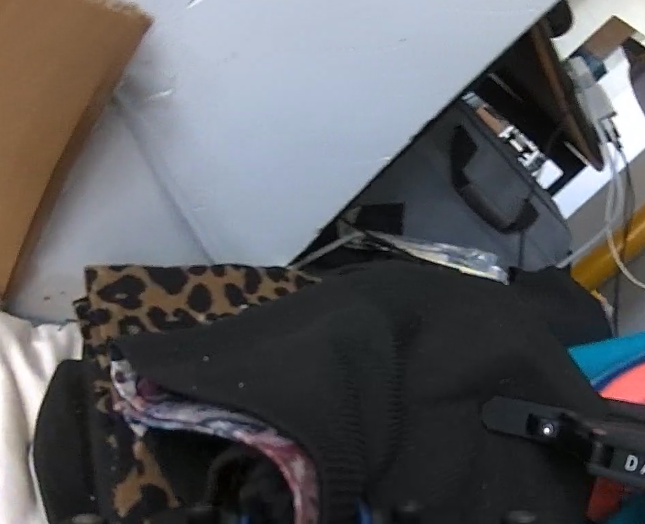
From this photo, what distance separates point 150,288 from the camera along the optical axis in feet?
0.870

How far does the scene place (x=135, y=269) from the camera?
0.269 meters

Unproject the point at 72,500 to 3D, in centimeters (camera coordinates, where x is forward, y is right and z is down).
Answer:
(19.4, -11.7, 10.6)

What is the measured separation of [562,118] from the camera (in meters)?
0.537

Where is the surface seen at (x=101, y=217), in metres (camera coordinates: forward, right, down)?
(0.284, -0.132, -0.031)

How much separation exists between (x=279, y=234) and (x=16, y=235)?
183 millimetres

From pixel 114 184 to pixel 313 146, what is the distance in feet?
0.404

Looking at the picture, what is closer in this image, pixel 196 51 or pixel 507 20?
pixel 196 51

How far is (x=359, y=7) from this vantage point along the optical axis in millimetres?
252

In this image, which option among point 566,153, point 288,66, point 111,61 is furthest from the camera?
point 566,153

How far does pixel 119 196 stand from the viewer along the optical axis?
281mm

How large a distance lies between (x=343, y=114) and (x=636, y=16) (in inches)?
127.02

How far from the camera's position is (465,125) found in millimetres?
569

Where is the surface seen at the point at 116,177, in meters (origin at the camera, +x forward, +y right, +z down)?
(0.271, -0.116, -0.052)

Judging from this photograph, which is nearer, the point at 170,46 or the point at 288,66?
the point at 170,46

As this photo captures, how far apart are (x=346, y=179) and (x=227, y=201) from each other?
0.082 m

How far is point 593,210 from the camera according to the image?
1.663m

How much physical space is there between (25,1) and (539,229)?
64.7 cm

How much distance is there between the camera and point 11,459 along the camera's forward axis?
19.3 cm

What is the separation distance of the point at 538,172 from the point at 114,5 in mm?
647

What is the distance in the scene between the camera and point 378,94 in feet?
0.985

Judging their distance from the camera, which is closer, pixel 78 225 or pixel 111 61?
pixel 111 61

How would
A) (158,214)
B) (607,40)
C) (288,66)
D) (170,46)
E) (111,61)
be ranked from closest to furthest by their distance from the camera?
(111,61), (170,46), (288,66), (158,214), (607,40)
